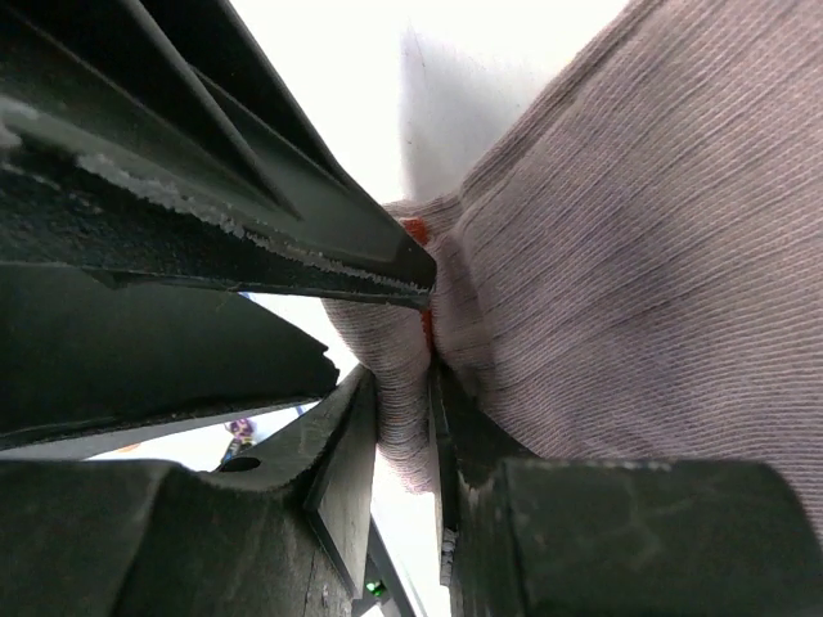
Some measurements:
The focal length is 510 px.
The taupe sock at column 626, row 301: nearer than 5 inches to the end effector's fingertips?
Yes.
